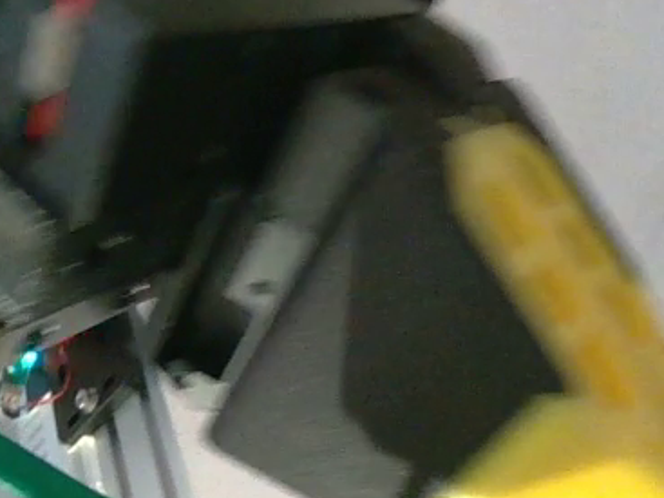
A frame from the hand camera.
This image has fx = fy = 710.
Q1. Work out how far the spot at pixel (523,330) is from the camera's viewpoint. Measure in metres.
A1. About 0.08 metres.

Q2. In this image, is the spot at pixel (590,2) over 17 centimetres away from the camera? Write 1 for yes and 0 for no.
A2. 1

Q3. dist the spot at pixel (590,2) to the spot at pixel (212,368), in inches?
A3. Around 9 inches, point to point.

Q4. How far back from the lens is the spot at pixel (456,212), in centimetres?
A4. 8 centimetres.

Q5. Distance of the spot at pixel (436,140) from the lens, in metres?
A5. 0.09 metres or so.

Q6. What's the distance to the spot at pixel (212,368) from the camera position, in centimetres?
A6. Around 12 centimetres.

